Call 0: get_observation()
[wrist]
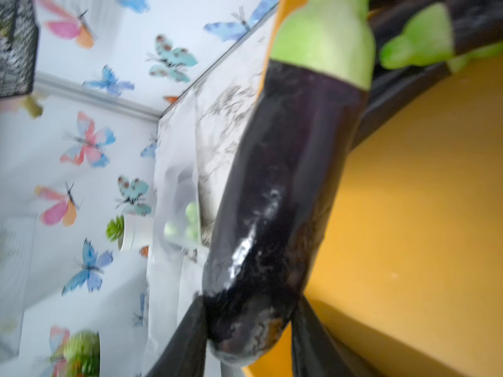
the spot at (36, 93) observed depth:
525 millimetres
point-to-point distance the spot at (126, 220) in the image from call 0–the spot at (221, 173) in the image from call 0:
323 millimetres
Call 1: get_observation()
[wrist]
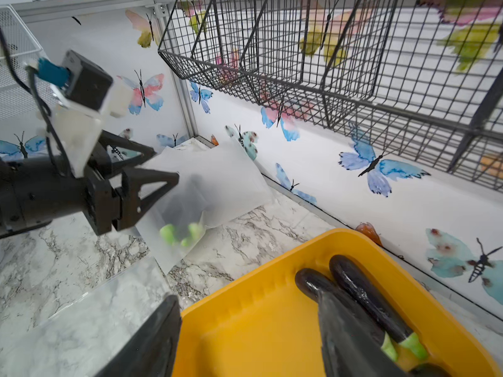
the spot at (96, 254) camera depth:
450 millimetres
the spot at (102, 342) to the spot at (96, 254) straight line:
179 millimetres
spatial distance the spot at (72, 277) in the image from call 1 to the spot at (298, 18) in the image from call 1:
613 millimetres
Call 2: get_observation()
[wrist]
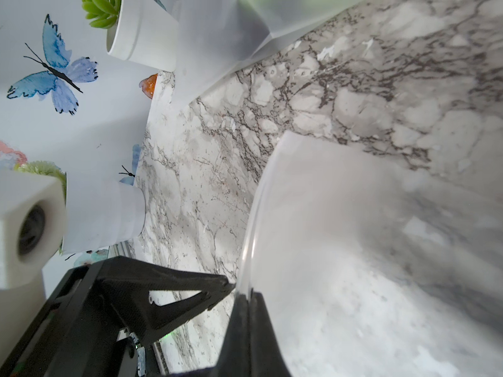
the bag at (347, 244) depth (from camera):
134 millimetres
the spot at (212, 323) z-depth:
227 millimetres
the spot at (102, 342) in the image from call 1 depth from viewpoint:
337 millimetres
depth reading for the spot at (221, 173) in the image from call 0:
358 millimetres
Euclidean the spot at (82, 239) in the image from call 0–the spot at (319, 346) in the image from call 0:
727 millimetres
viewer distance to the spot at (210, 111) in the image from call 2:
249 millimetres
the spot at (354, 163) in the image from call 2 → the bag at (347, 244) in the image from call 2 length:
47 millimetres
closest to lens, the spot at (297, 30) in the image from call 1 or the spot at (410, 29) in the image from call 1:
The spot at (410, 29) in the image from call 1
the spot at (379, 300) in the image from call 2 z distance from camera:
122 millimetres
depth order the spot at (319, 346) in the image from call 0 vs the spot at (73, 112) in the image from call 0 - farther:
The spot at (73, 112) in the image from call 0
